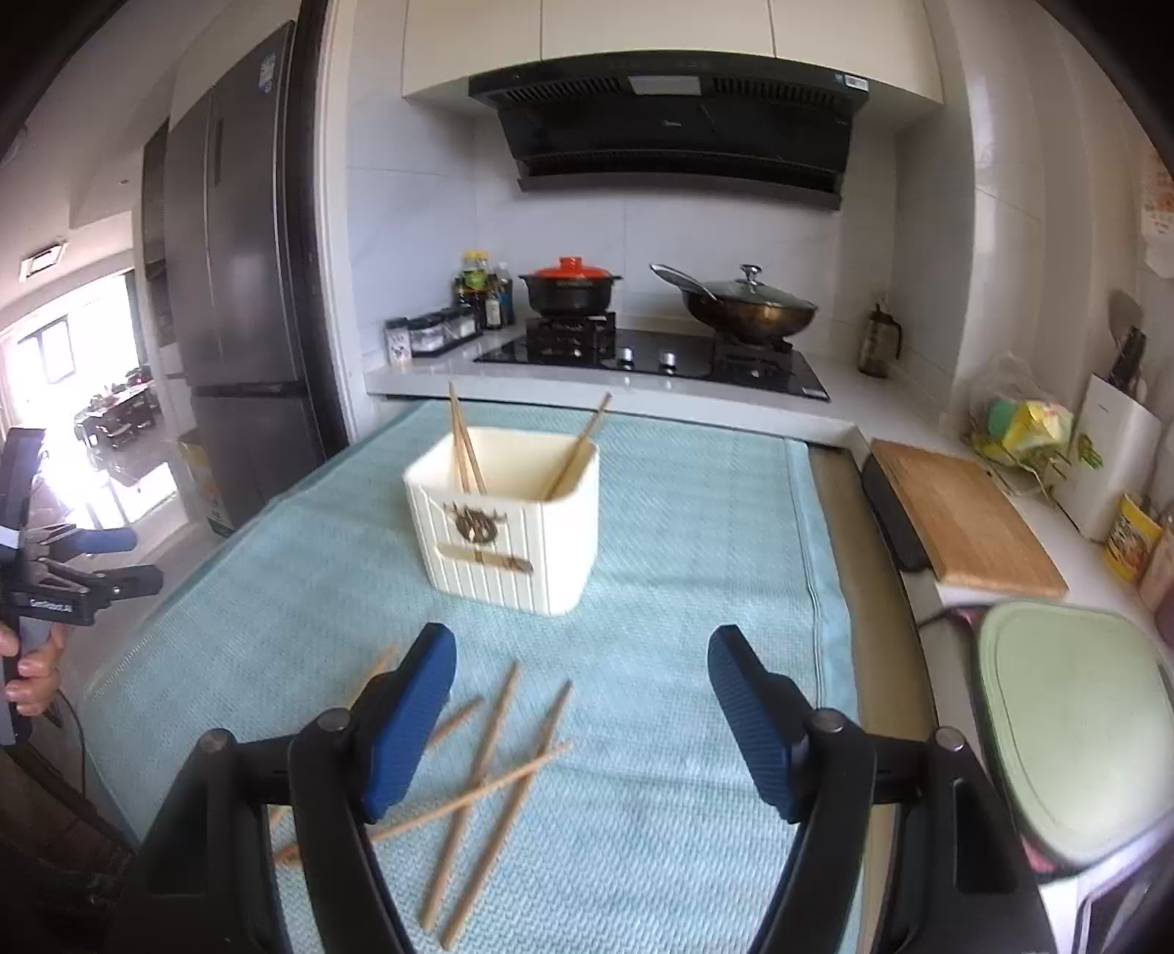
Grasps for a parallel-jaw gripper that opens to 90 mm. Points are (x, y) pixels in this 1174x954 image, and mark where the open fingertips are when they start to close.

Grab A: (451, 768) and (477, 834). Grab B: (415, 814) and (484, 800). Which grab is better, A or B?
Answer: A

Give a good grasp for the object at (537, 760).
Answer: [[456, 781], [478, 816]]

